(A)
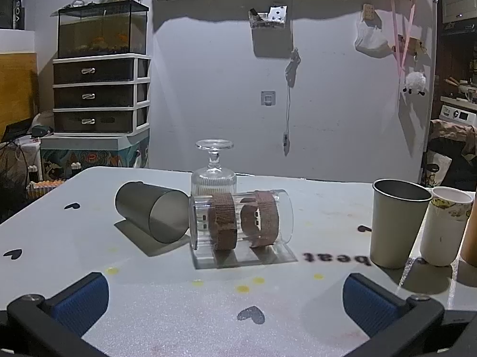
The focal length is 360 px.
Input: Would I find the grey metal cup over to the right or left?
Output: left
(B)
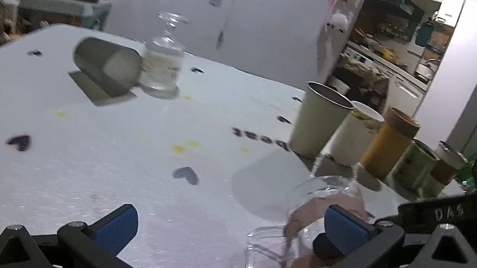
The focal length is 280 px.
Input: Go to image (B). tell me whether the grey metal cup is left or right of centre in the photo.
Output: right
